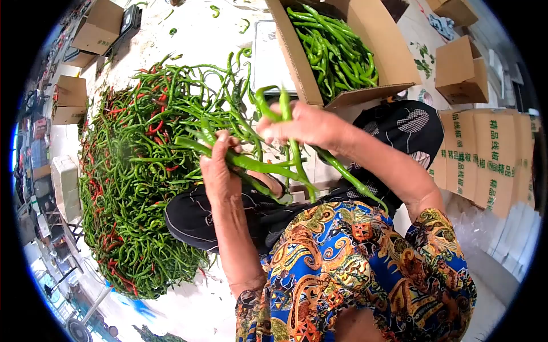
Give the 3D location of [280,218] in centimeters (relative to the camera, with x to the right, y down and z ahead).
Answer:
(0.2, 10.2, 38.5)

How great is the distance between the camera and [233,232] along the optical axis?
297 mm

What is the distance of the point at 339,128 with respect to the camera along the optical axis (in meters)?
0.23

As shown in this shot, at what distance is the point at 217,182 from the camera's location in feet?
0.88

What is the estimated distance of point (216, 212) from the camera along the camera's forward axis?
0.28 meters

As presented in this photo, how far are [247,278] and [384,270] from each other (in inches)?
10.29

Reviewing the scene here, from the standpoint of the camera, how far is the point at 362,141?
225 millimetres

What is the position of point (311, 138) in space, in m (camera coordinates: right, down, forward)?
(0.045, -0.048, 0.237)

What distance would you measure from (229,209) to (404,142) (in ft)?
1.22

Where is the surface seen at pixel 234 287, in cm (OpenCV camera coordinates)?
(-9.5, 24.2, 30.3)

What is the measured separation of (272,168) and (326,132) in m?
0.13

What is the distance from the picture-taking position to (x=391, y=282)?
6.28 inches

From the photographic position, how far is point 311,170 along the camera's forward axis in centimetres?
68.8

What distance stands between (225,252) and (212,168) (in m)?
0.16

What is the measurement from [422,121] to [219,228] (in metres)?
0.43

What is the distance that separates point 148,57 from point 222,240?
0.94 m

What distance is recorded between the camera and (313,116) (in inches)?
9.07

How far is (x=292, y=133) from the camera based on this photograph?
0.24m
